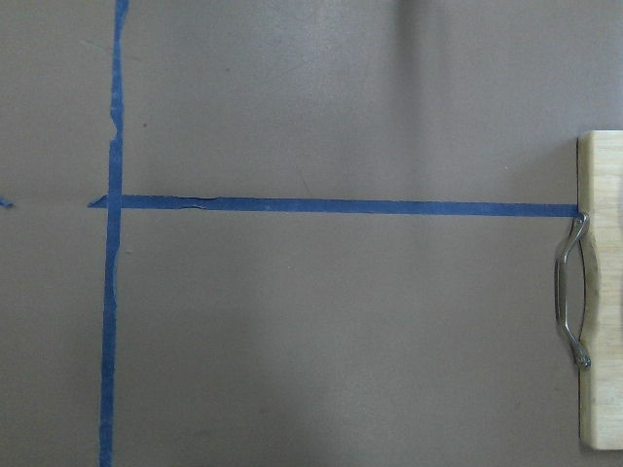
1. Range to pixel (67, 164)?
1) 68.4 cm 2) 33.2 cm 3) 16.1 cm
2)
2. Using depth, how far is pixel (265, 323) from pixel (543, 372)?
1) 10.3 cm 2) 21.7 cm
2)
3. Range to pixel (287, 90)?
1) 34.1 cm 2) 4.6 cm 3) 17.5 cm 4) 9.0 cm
1)
